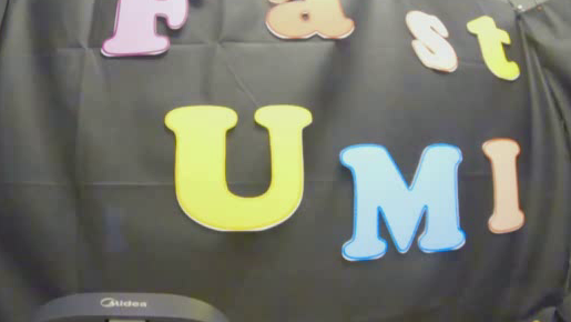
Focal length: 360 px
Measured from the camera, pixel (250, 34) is 94 cm away.
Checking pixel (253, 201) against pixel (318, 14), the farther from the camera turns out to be pixel (318, 14).
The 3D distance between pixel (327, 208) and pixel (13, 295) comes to 84 cm.
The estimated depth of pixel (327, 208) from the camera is 86 cm.
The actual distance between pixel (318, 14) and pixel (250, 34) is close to 24 cm.
